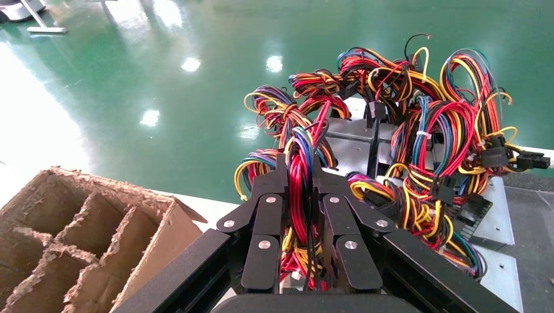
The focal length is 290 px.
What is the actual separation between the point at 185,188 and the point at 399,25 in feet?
7.029

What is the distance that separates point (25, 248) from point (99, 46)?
299.9 centimetres

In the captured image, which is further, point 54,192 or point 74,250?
point 54,192

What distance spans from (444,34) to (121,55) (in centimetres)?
278.4

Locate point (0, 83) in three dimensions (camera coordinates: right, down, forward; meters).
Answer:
(-2.554, -0.699, 2.598)

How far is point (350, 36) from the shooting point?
2.343 m

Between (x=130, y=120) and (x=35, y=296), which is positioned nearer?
(x=35, y=296)

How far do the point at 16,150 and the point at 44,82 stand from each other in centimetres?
83.5

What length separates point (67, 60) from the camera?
2.695 m

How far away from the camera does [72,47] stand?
2857 mm

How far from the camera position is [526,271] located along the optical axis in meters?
0.404

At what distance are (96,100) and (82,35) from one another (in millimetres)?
1295

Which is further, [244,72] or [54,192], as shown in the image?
[244,72]

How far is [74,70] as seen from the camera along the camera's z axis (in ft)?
8.425

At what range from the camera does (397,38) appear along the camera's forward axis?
2249mm

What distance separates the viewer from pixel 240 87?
209.5 cm

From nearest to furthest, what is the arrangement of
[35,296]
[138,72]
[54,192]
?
[35,296], [54,192], [138,72]

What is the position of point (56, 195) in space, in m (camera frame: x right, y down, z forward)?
(-0.380, 0.062, 0.482)

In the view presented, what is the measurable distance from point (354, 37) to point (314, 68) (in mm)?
527

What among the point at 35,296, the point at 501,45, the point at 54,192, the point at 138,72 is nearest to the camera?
the point at 35,296

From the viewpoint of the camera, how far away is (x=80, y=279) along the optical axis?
0.368m

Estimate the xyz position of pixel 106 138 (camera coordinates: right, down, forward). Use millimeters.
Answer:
(-1190, -146, 1955)

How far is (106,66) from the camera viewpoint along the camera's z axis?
2.535 metres
